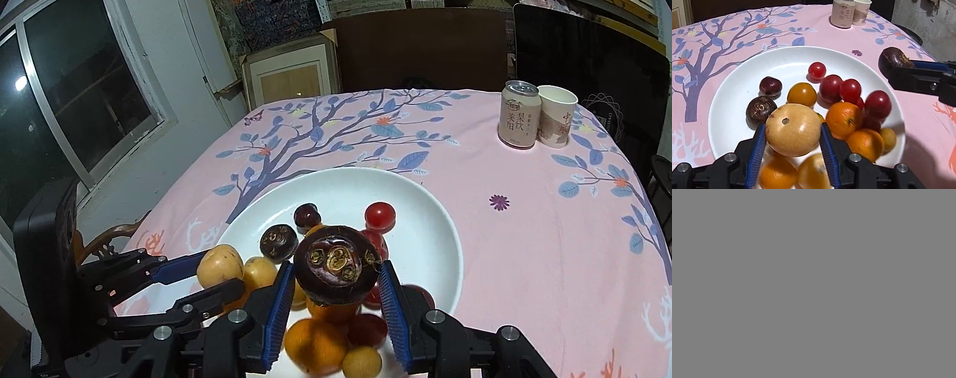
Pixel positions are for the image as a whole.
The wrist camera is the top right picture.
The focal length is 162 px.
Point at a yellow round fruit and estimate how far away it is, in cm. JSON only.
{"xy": [793, 130], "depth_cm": 10.2}
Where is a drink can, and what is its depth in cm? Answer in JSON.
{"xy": [842, 11], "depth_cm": 39.7}
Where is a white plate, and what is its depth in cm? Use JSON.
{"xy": [742, 82], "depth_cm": 23.7}
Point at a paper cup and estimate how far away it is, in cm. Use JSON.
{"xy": [860, 10], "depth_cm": 41.7}
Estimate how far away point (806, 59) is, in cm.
28.3
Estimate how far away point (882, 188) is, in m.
0.06
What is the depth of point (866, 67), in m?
0.25
